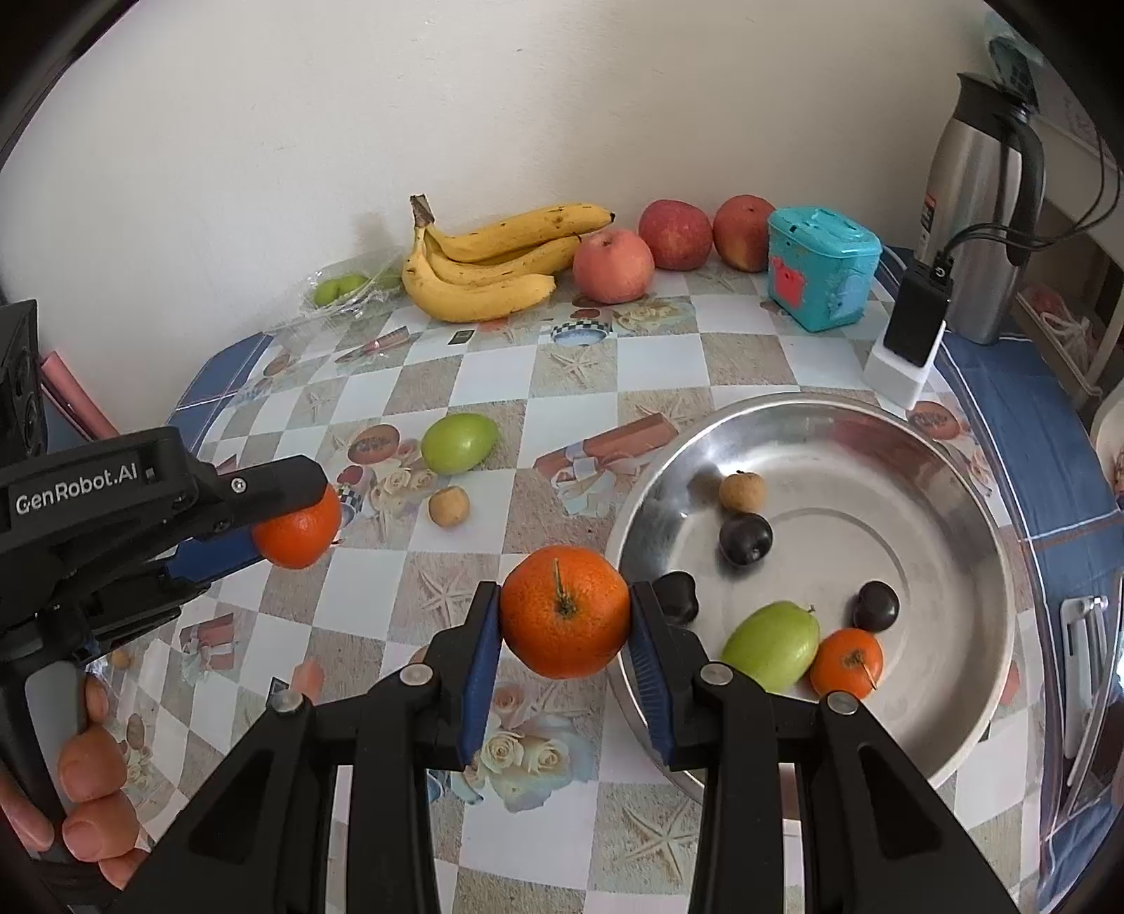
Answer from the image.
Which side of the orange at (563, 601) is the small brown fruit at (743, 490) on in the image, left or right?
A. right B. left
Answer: A
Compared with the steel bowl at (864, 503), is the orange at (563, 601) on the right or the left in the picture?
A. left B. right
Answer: A
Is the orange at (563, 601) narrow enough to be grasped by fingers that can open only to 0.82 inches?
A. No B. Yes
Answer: A
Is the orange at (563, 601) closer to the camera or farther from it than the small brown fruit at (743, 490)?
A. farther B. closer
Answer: B
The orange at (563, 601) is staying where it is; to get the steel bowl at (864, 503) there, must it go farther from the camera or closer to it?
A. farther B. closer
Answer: B
